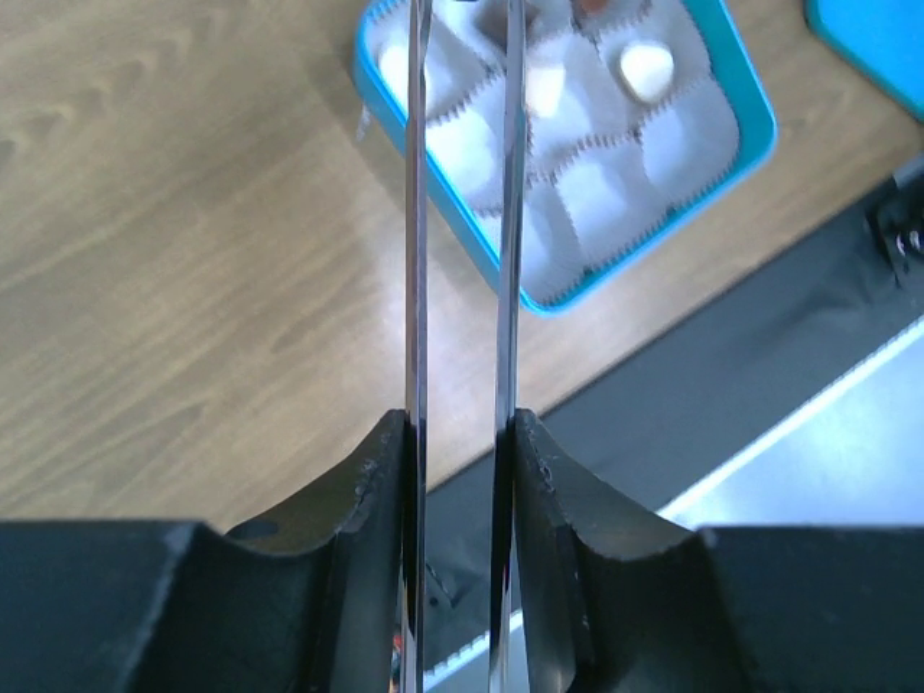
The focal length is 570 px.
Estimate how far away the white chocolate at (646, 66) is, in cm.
32.2
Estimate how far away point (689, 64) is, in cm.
34.0
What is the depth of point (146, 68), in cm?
30.0
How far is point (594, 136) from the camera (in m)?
0.342
